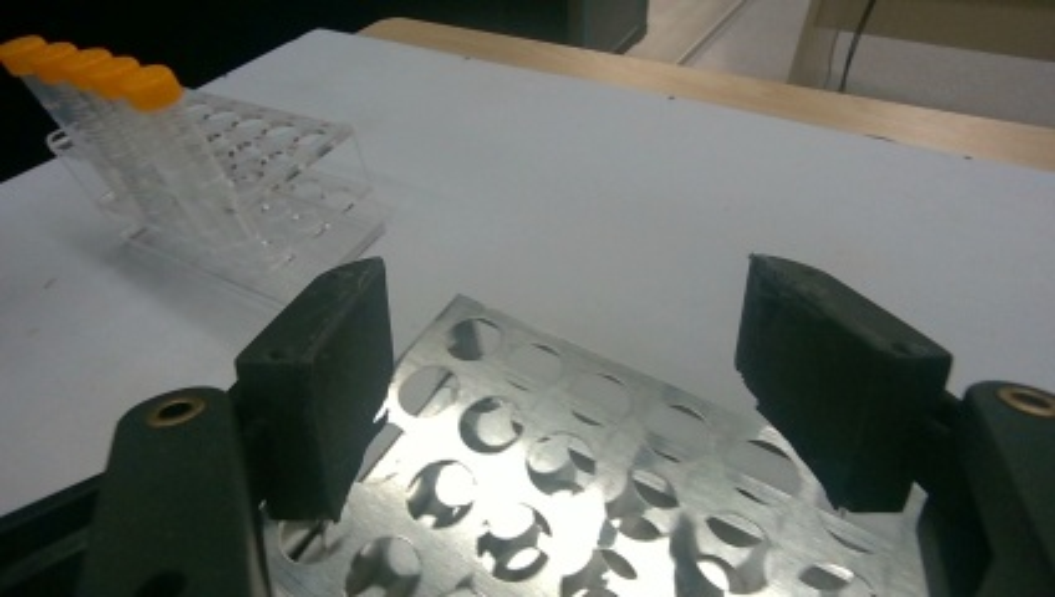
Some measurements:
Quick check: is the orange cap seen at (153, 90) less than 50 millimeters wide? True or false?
True.

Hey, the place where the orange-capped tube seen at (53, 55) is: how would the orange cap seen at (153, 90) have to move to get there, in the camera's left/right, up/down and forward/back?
66 millimeters to the left, 27 millimeters up, 28 millimeters forward.

